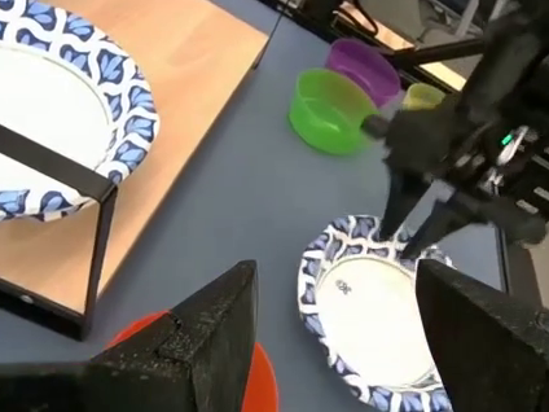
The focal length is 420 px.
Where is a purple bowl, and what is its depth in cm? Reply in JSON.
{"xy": [355, 60], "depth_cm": 64.7}
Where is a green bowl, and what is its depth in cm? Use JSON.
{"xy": [332, 105], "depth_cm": 54.0}
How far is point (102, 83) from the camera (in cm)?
31.6
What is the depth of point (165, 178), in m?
0.344
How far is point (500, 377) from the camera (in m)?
0.071
